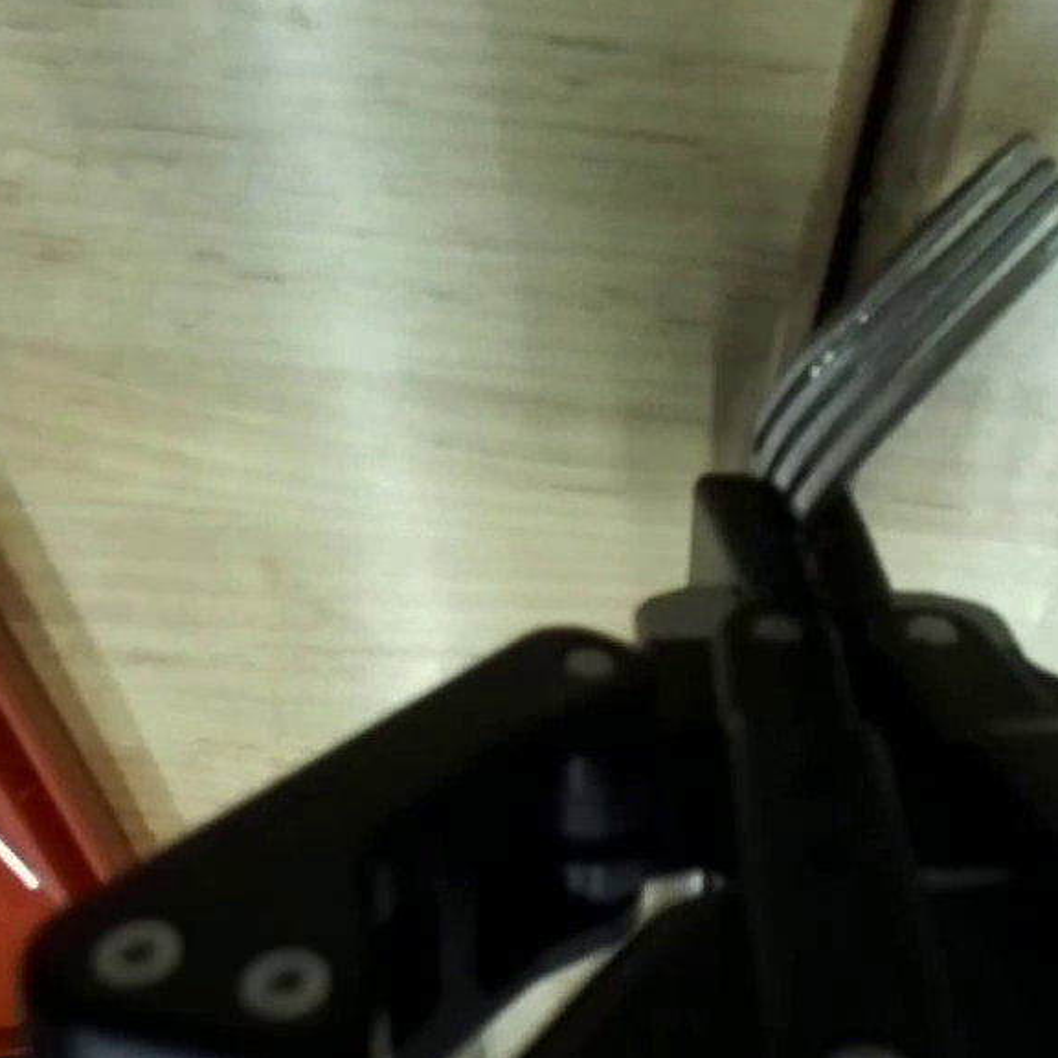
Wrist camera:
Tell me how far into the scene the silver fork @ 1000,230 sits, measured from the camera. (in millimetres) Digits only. 156
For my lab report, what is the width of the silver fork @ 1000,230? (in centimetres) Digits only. 1.3
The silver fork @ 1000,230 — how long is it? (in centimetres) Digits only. 4.9
